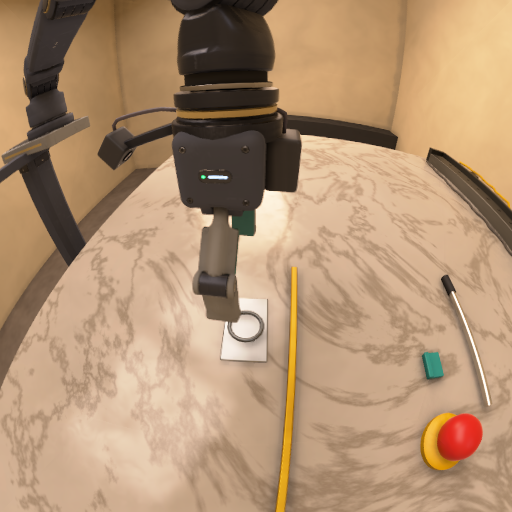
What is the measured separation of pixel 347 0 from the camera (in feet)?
3.781

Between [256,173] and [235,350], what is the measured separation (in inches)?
9.18

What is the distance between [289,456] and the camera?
187mm

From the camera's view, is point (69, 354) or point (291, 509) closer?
point (291, 509)

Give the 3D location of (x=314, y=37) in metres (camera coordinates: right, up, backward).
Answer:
(0.536, 2.002, -1.499)

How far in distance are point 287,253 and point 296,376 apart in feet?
0.724

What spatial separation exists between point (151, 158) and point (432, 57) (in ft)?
9.969

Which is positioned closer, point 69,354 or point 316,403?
point 316,403

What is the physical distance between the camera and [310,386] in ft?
0.833

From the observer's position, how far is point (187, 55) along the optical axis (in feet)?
0.291

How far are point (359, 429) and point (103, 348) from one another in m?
0.352

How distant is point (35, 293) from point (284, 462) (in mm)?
1912

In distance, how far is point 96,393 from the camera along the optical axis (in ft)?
0.746

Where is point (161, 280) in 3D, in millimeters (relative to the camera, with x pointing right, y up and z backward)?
(-157, -41, -375)

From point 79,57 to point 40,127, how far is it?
2.059 metres

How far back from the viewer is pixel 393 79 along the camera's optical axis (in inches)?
63.95

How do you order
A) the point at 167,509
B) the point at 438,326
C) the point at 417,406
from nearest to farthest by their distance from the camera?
the point at 167,509 < the point at 417,406 < the point at 438,326

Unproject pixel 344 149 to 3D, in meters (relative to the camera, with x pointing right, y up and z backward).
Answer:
(0.377, 0.454, -0.904)

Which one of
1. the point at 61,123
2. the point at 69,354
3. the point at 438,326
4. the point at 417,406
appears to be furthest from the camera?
the point at 61,123

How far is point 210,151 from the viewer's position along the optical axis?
0.376 ft

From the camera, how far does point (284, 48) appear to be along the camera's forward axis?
1619 mm

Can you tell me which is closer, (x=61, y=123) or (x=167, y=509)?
(x=167, y=509)

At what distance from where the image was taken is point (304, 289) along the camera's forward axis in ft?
1.198
